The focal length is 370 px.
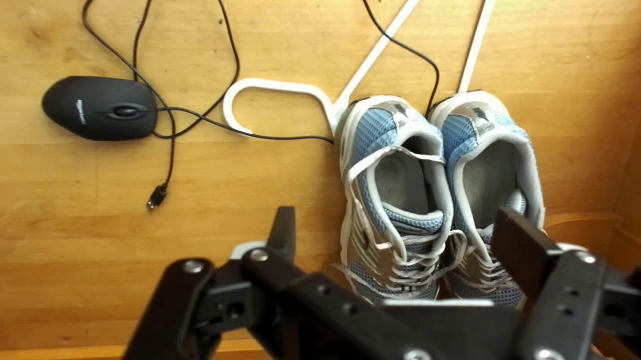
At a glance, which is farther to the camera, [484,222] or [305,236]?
[305,236]

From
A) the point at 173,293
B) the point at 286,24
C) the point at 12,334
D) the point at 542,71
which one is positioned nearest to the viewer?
the point at 173,293

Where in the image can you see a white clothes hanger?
[280,85]

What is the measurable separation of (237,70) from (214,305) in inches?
11.57

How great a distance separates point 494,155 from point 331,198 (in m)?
0.173

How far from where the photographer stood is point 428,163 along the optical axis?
0.326 m

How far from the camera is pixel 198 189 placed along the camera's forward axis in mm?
405

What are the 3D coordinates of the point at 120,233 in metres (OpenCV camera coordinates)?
(-0.232, 0.059, 0.421)

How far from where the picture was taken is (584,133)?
0.398 m

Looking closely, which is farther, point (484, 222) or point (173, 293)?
point (484, 222)

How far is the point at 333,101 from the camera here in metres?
0.375

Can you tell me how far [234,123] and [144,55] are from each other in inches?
4.05

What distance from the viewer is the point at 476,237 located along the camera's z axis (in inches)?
12.78

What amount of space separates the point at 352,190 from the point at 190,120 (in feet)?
0.602

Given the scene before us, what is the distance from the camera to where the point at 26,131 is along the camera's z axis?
37.2 centimetres

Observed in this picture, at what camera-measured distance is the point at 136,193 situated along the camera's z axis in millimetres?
404

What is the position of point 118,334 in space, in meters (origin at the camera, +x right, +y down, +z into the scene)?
(-0.263, 0.197, 0.474)

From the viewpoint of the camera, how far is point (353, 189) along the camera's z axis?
32.2cm

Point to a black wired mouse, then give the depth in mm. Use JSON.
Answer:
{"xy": [102, 109], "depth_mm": 339}
